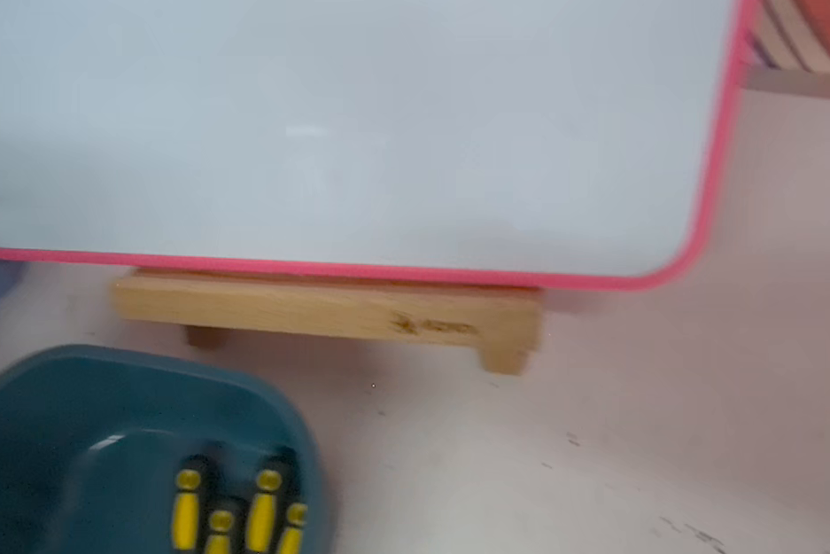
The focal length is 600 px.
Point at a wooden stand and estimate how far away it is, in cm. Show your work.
Pixel: (488, 319)
Endpoints: (116, 310), (539, 332)
Size in the image = √((539 - 116)² + (332 - 310)²) = 424 px
Real size ≈ 18.4 cm
Depth = focal length · real size / size in the image = 600 · 18.4 / 424 = 26.0 cm
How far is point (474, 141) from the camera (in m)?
0.218
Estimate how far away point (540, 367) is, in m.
0.283
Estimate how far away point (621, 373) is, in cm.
27.7
